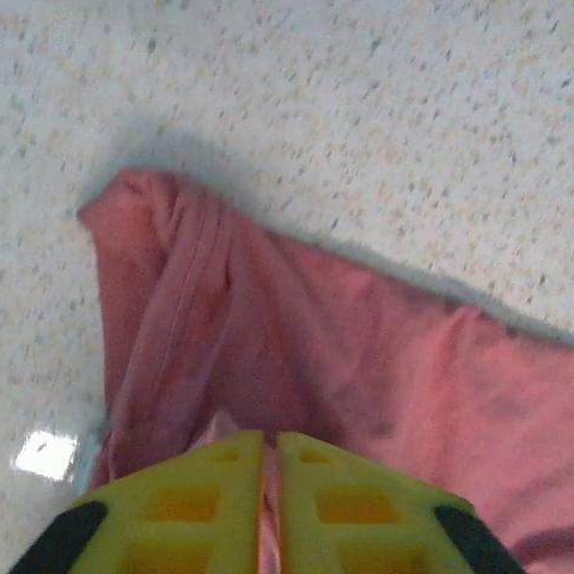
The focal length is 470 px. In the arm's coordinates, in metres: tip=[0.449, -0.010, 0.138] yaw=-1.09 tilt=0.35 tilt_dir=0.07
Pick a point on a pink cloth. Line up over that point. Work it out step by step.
Pink cloth: at (234, 319)
Spot straight below the gripper: (234, 330)
Gap right in the picture ≈ 0.000 m
Gap up in the picture ≈ 0.004 m
Picture right, in the arm's axes = (cos(yaw), sin(yaw)) = (cos(-1.09), sin(-1.09)) = (0.462, -0.887)
Picture up, in the arm's axes = (-sin(yaw), cos(yaw)) = (0.887, 0.462)
Move = gap right * picture right + gap up * picture up = 0.000 * (0.462, -0.887) + 0.004 * (0.887, 0.462) = (0.004, 0.002) m
Target = tip + move = (0.449, -0.010) + (0.004, 0.002) = (0.453, -0.008) m
Length of the move = sqrt(0.004^2 + 0.002^2) = 0.004 m
Lined up before the move (within 0.02 m)? 0.004 < 0.02, so yes
